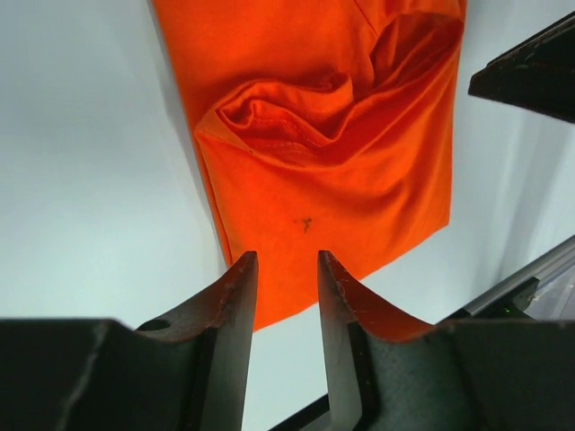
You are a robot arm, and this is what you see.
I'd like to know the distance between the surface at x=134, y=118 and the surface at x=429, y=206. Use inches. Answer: 9
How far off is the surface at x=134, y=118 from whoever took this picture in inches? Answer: 7
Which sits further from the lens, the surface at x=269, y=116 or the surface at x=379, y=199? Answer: surface at x=379, y=199
